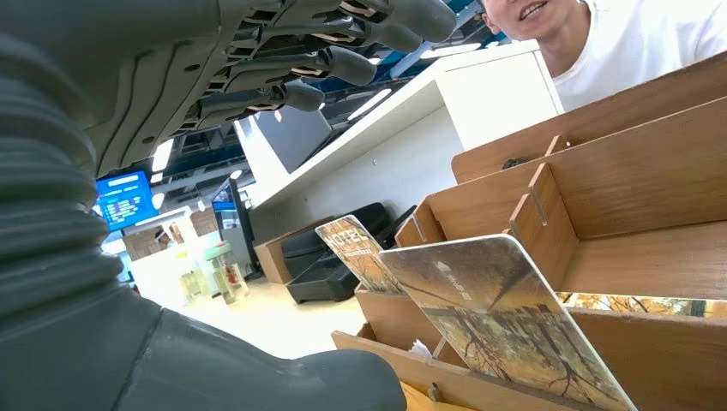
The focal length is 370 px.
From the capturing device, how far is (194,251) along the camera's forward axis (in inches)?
51.67
